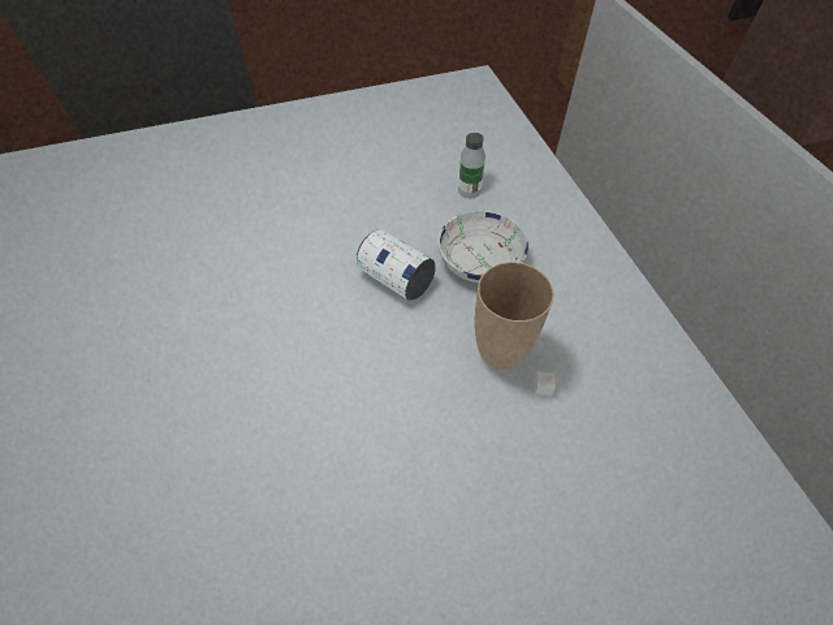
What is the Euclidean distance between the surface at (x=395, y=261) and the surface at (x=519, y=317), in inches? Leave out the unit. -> 8.0
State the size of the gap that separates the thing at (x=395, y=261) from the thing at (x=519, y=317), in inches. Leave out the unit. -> 4.4
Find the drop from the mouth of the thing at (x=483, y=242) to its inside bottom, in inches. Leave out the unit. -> 1.5
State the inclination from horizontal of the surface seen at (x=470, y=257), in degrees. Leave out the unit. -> 0
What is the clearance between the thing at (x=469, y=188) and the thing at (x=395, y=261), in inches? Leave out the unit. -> 7.5
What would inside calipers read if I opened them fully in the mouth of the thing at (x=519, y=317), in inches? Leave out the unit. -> 3.6
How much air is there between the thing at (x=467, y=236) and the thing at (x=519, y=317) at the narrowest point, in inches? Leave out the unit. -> 2.4
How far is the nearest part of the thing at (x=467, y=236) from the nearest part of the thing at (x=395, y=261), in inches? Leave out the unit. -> 0.6
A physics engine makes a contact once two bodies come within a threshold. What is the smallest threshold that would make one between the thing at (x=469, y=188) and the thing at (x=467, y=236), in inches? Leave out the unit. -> 3.2
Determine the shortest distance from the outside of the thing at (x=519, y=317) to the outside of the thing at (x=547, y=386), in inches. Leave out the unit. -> 1.1
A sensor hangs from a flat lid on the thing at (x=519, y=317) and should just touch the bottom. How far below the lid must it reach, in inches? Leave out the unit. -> 5.5
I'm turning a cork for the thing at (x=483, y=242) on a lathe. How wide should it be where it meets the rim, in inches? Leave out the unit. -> 5.5
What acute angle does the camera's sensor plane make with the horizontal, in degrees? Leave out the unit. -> 35
